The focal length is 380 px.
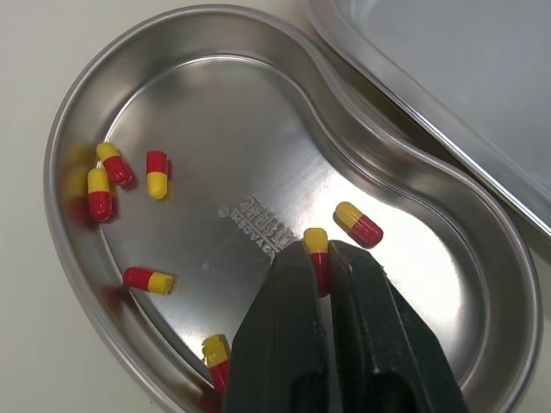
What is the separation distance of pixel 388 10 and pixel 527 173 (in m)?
0.095

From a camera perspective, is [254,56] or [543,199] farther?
[254,56]

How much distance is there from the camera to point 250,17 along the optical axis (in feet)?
0.469

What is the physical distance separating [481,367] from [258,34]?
0.140 m

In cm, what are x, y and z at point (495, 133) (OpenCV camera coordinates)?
(8.9, -3.0, 15.2)

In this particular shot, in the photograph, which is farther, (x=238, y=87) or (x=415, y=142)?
(x=238, y=87)

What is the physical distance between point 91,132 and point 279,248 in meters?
0.085

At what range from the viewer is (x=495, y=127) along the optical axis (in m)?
0.153

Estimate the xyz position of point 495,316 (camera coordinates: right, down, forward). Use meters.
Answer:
(0.071, 0.036, 0.120)

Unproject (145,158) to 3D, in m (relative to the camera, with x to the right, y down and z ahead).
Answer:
(-0.052, -0.019, 0.153)

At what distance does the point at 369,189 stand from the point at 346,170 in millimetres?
11

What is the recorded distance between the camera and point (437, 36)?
17.0cm

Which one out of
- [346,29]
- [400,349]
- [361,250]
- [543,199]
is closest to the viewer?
[400,349]

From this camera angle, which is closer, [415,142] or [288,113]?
[415,142]

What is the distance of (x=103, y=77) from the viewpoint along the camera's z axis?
144 millimetres

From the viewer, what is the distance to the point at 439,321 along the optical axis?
4.90 inches

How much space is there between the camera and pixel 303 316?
6.7 centimetres

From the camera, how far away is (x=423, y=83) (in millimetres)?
162

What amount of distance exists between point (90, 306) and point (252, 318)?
0.071 meters

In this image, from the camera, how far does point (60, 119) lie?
5.34 inches

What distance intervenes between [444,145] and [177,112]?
10.3cm

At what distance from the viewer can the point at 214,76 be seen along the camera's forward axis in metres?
0.159

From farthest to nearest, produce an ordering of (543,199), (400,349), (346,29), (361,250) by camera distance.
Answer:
(346,29), (543,199), (361,250), (400,349)
